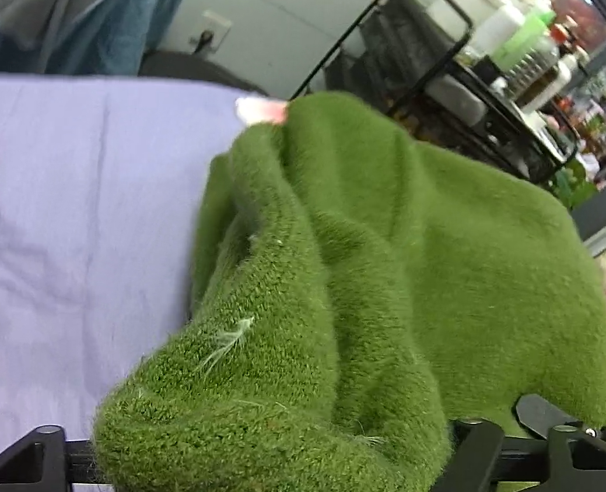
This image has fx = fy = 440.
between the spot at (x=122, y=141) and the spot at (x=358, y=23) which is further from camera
The spot at (x=358, y=23), it's more distant.
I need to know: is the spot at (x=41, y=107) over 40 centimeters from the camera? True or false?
false
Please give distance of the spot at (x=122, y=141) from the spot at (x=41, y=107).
Around 6.9 centimeters.
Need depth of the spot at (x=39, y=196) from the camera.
Depth: 22.1 centimeters.
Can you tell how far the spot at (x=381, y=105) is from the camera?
72.1 centimeters.
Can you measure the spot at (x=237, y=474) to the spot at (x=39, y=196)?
Looks like 22.8 centimeters.
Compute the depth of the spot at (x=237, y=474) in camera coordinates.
Roughly 5.6 centimeters.
